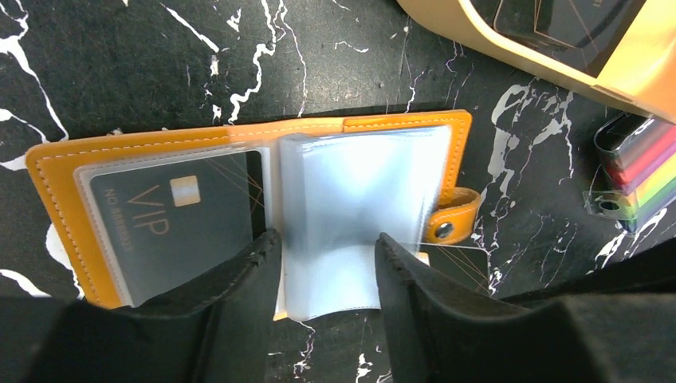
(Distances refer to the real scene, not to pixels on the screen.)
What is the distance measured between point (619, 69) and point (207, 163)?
0.642ft

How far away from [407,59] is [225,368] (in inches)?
4.68

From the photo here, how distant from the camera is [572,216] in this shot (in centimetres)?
23.1

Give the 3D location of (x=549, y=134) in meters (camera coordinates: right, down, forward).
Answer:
(0.116, -0.032, 0.182)

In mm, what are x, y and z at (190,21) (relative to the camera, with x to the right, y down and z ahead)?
(-42, -51, 102)

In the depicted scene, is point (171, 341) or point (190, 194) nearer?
point (171, 341)

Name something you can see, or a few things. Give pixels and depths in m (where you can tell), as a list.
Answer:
- thin card [457,267]: 0.205 m
- bench [159,72]: 0.105 m
- tan tray [478,48]

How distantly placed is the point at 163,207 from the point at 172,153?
20 mm

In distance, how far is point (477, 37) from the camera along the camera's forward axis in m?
0.093

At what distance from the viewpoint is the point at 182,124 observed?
116mm

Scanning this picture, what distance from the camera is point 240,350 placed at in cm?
8.3

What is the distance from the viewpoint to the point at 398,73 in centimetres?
13.4

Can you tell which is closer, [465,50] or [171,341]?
[171,341]

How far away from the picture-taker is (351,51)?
0.404ft

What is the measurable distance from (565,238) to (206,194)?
245 millimetres

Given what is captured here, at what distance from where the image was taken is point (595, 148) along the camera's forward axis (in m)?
0.202

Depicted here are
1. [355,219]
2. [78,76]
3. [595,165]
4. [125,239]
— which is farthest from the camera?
[595,165]

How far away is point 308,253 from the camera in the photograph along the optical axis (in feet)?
0.474
